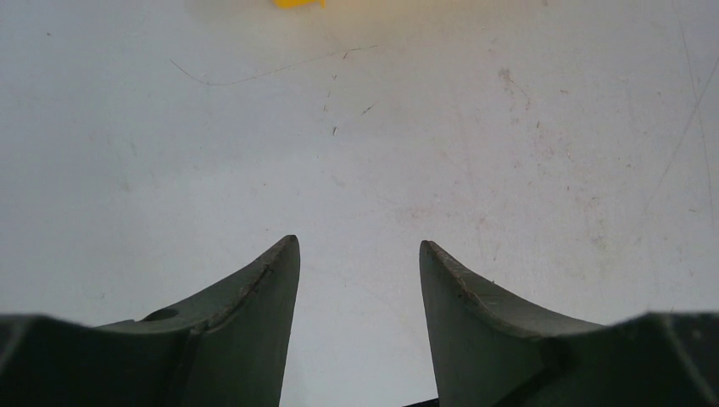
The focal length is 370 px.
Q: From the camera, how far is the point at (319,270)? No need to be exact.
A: 31 cm.
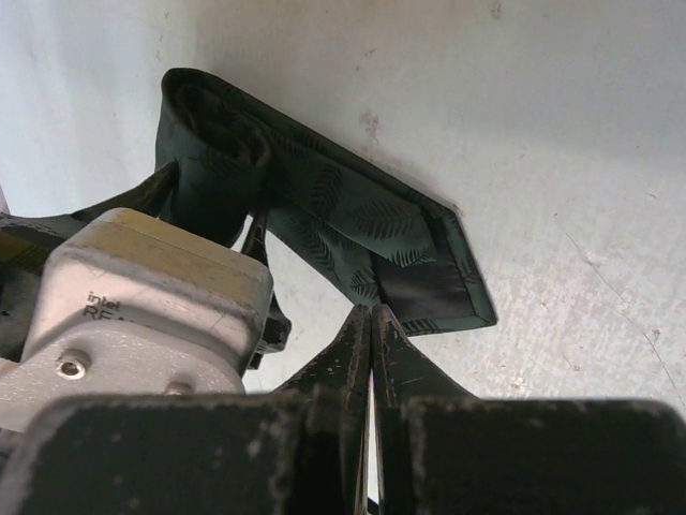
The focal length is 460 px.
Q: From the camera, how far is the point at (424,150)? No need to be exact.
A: 20 cm.
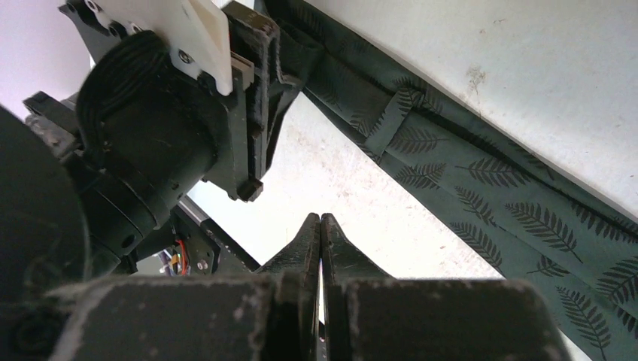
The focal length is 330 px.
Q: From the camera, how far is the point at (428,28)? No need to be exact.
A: 19 cm.
